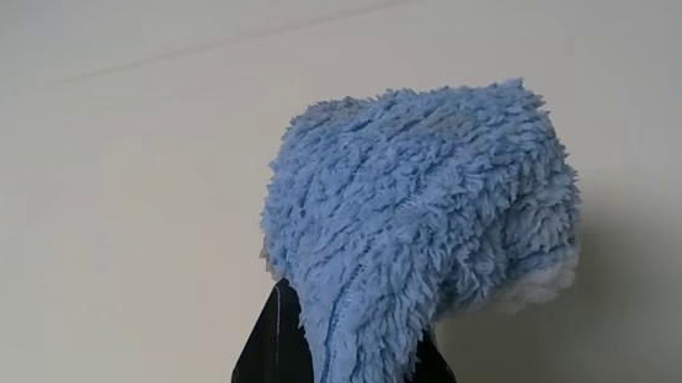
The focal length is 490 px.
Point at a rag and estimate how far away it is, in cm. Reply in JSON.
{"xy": [422, 206], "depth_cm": 8.2}
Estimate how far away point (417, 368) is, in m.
0.09
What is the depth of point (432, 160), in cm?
8.6
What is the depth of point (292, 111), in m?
0.28
